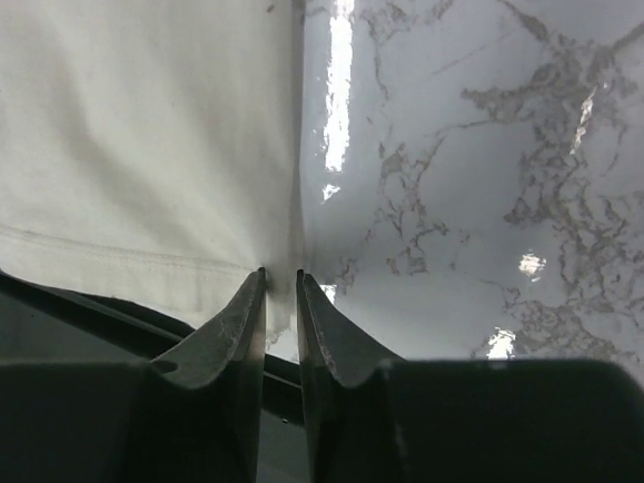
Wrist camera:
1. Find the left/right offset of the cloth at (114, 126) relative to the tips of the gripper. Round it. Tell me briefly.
From here, 6 cm to the left.
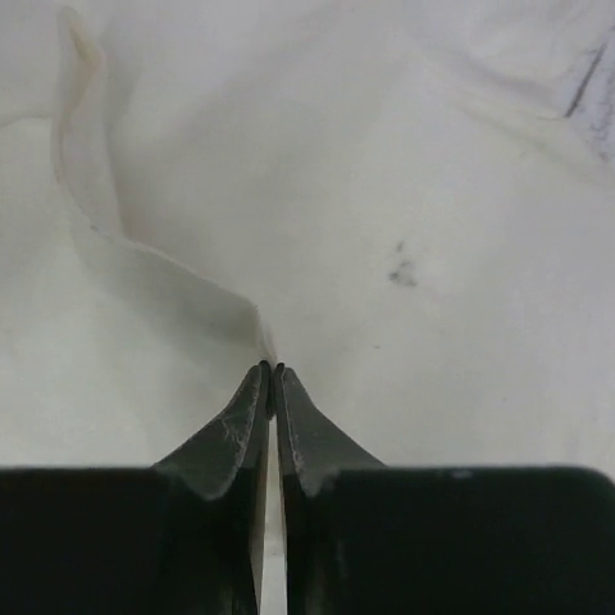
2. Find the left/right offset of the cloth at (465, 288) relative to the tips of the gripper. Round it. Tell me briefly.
From here, 9 cm to the right.
